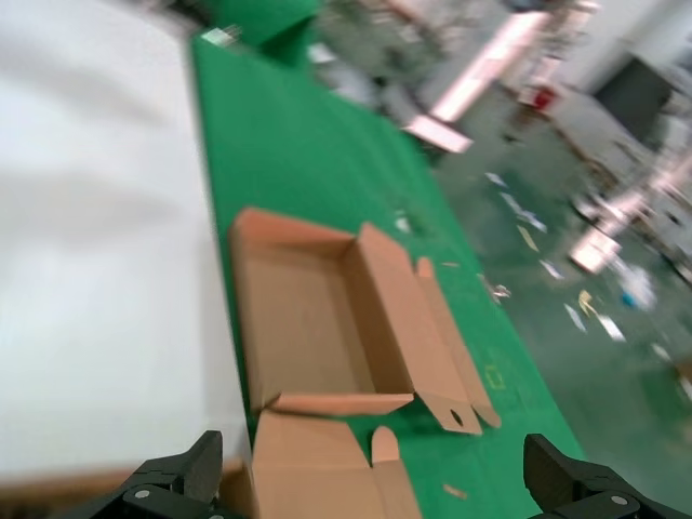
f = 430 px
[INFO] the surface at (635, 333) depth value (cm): 367.0
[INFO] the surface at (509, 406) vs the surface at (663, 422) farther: surface at (663, 422)
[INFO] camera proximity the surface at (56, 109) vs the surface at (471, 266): surface at (56, 109)
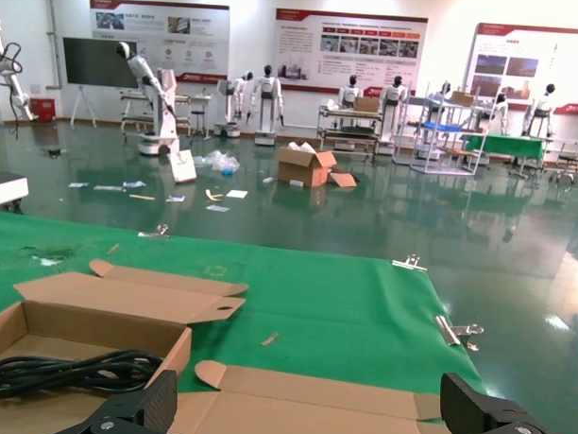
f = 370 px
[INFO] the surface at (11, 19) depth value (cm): 615.2
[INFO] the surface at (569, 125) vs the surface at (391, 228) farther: surface at (569, 125)
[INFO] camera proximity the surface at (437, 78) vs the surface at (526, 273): surface at (526, 273)
